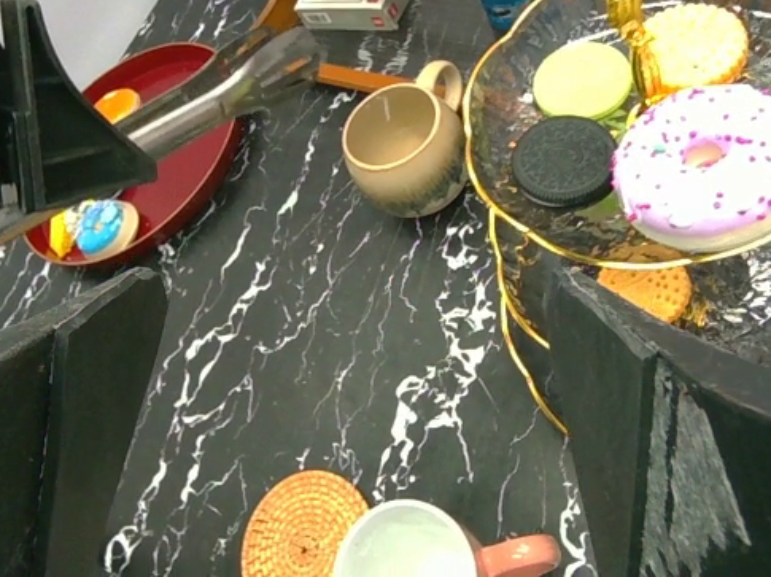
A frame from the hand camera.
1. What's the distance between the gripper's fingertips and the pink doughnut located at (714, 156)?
About 6.4 inches
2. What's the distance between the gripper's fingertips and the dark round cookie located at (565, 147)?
About 6.8 inches
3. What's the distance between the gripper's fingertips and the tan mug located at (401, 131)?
About 17.2 inches
